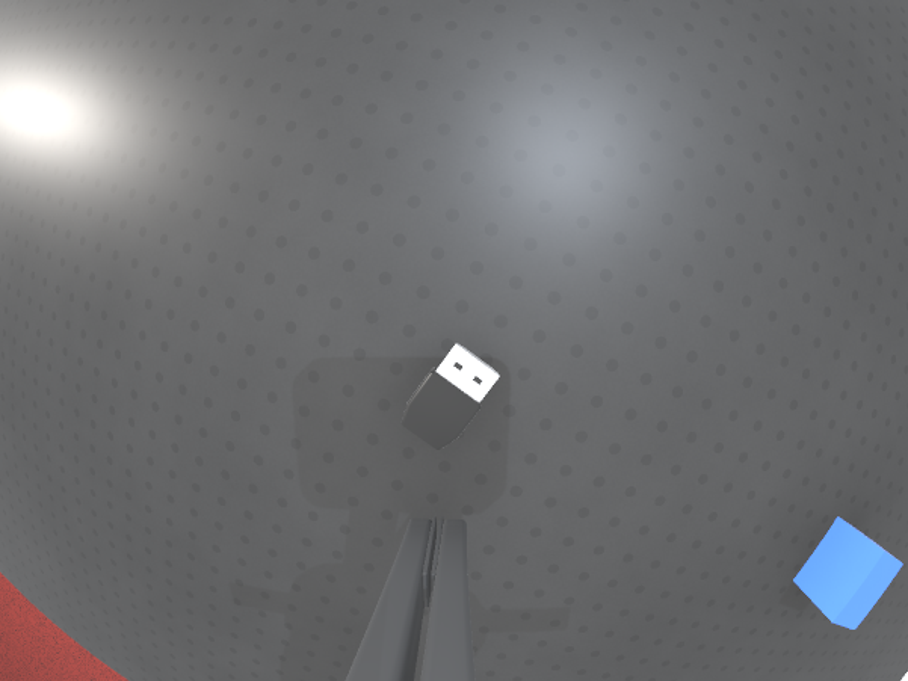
Sideways and up-down adjustment to point the claw at the surface at (272,166) in centimeters?

4.8 cm left, 10.5 cm up

Estimate the gripper-frame move that brings the fingertips to the plug at pixel (449,397). Answer in centimeters.

0.4 cm right, 4.0 cm up, 0.1 cm back

How far forward is the surface at (147,151), measured from the fingertips along where the gripper points in centimeters?

0.8 cm

vertical gripper-frame offset to the block at pixel (846,574) in centimeters?

2.6 cm down

